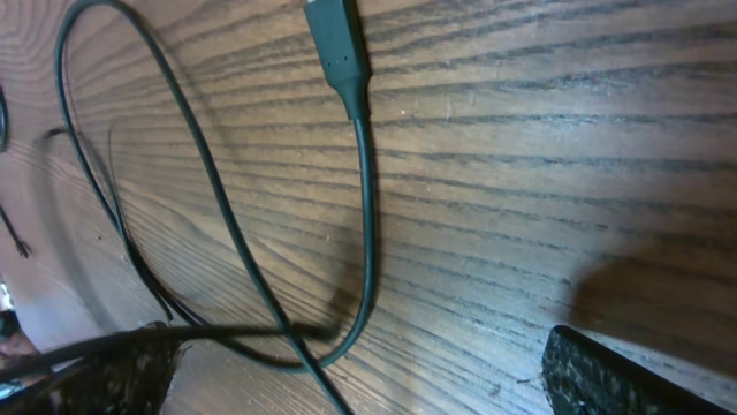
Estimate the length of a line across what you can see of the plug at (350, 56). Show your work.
Physical span ≈ 1.4 cm
Edges: (322, 63), (367, 53)
Apparent span = √((367 - 322)² + (63 - 53)²) = 46 px
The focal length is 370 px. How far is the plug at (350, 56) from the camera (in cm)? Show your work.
Distance = focal length × physical span / apparent span = 370 × 1.4 / 46 = 11.3 cm
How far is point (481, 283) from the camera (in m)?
0.114
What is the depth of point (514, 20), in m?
0.090
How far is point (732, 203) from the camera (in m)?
0.076
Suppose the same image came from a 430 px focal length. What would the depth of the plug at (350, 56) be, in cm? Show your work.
Distance = focal length × physical span / apparent span = 430 × 1.4 / 46 = 13.1 cm
